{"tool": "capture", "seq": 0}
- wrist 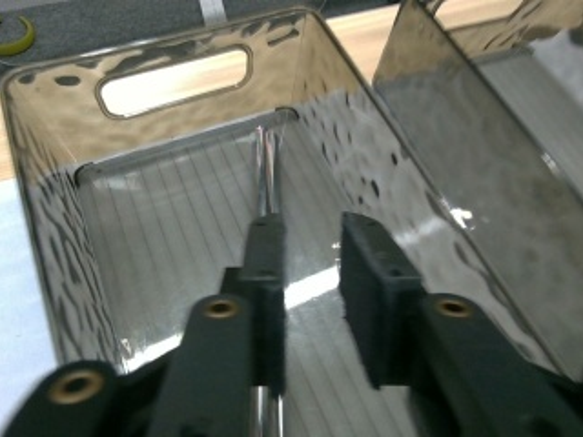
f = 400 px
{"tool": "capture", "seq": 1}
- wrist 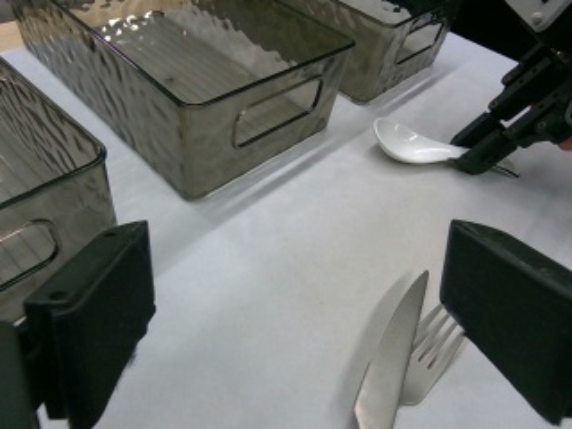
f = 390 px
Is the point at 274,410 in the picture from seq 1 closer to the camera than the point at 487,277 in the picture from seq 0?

Nope

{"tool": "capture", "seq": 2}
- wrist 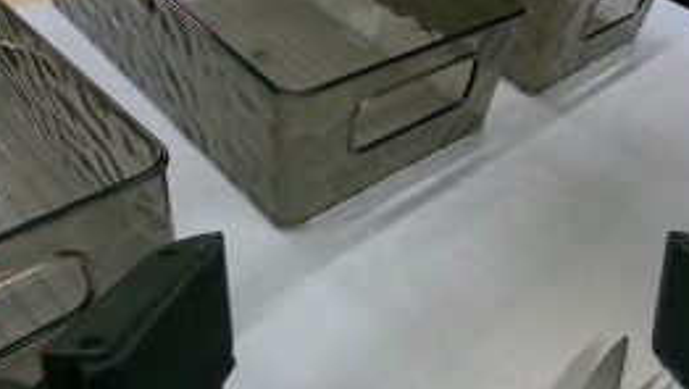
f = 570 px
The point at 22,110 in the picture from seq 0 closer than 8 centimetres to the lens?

Nope

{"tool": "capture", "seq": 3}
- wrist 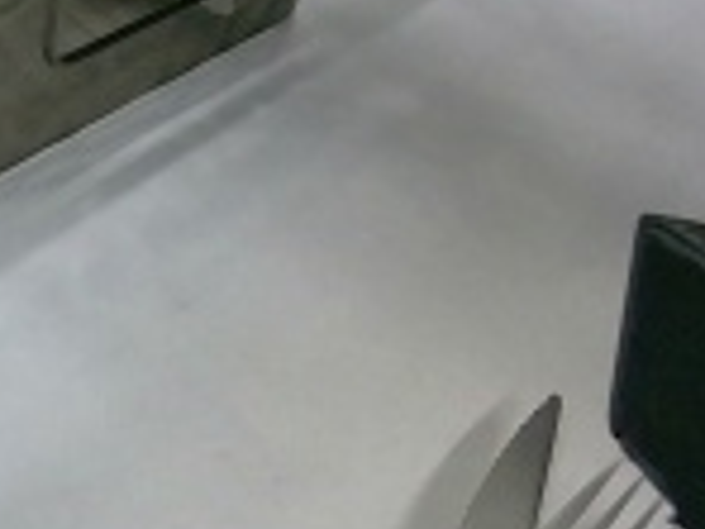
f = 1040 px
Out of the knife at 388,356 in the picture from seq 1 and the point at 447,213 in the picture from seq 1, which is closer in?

The knife at 388,356 in the picture from seq 1

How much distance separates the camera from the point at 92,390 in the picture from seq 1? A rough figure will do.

Around 7 centimetres

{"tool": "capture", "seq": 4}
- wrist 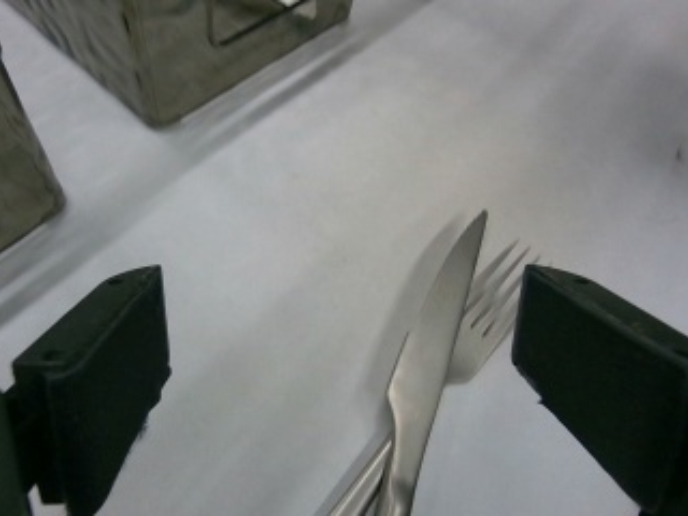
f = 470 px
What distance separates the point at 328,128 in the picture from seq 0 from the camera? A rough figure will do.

Around 24 centimetres

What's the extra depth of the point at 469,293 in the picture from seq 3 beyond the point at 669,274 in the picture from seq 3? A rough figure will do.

Around 19 centimetres

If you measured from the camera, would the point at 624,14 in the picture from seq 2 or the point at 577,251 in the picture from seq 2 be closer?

The point at 577,251 in the picture from seq 2

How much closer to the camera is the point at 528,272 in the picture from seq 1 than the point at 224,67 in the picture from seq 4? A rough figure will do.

14 centimetres

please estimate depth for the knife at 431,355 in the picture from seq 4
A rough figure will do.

Around 18 centimetres

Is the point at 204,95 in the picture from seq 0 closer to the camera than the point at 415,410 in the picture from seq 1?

Nope

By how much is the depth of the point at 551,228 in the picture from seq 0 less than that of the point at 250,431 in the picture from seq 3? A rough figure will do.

5 centimetres

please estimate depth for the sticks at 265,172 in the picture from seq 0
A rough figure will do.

Around 25 centimetres

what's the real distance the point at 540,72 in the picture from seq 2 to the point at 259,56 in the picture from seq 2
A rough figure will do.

Around 18 centimetres

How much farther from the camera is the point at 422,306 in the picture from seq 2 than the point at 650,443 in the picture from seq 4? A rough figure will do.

17 centimetres

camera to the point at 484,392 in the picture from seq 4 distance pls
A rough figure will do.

Around 19 centimetres

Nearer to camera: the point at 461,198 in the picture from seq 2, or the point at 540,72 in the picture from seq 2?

The point at 461,198 in the picture from seq 2

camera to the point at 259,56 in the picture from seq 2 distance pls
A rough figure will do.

Around 37 centimetres

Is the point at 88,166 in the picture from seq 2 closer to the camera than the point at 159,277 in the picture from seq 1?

Nope

